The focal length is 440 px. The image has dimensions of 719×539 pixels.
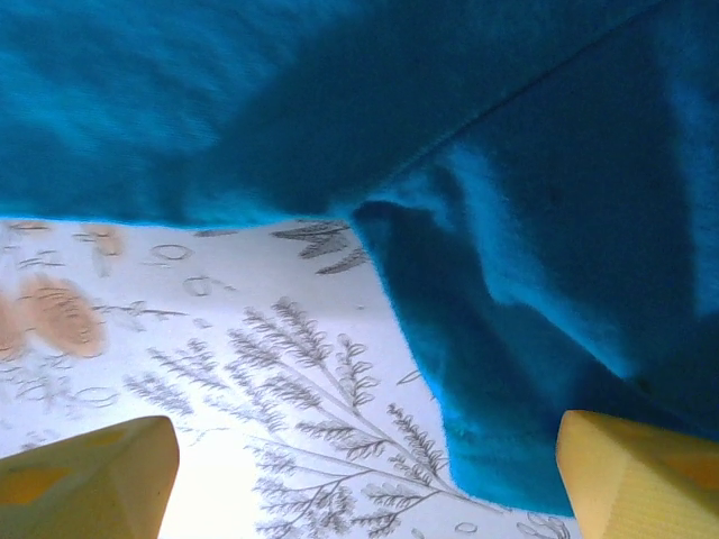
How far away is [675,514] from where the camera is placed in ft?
0.200

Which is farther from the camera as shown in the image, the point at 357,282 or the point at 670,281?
the point at 357,282

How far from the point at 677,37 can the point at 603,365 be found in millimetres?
60

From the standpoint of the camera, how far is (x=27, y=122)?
0.337ft

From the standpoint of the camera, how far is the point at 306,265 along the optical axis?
105mm

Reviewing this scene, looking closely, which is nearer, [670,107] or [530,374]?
[670,107]

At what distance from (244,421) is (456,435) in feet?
0.219

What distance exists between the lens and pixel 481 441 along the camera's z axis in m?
0.102

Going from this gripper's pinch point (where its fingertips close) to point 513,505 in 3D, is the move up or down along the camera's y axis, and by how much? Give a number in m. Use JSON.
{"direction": "down", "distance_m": 0.023}

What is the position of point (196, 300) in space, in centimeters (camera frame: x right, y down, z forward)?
(-4.5, 0.9, 11.9)

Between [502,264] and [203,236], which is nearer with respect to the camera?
[502,264]

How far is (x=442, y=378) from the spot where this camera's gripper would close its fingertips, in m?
0.021

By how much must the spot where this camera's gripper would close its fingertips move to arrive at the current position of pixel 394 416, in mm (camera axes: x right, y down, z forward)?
(7, 4, 24)

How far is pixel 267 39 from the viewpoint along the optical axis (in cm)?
8.1

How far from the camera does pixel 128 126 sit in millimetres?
95

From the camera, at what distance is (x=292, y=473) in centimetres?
13.9

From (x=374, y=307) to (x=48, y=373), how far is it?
0.126m

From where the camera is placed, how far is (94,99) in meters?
0.095

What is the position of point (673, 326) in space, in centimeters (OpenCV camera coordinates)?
(5.9, 1.1, 8.2)

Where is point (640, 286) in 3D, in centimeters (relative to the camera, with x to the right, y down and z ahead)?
(5.2, 0.3, 8.1)

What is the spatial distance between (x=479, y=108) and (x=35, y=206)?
4.43 inches

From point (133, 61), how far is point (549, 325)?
102 millimetres

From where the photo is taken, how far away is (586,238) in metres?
0.080

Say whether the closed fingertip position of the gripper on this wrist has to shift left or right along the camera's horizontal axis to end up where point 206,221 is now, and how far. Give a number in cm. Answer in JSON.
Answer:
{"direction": "left", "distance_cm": 3.7}

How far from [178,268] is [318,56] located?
0.067 metres
